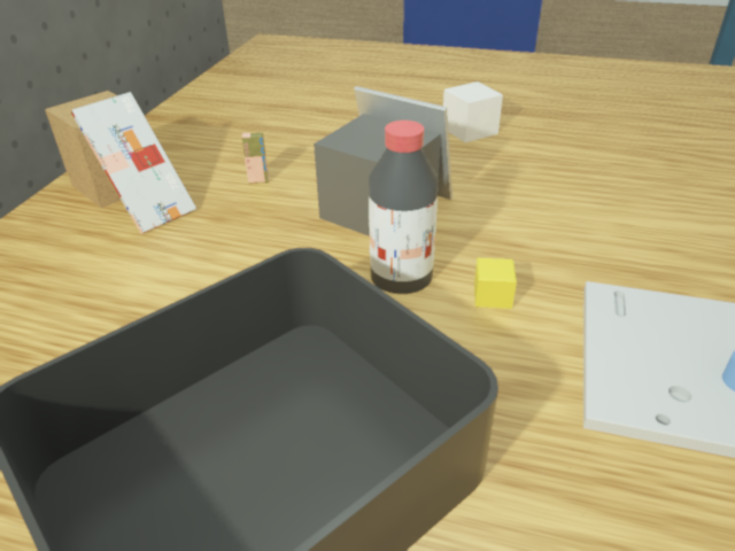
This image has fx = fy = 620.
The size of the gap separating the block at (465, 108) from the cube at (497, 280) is 29.5 cm.
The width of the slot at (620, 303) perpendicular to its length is 0.9 cm.
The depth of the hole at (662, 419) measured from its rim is 0.9 cm.
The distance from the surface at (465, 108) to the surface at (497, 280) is 33.0 cm.
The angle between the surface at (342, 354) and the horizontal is 0°.
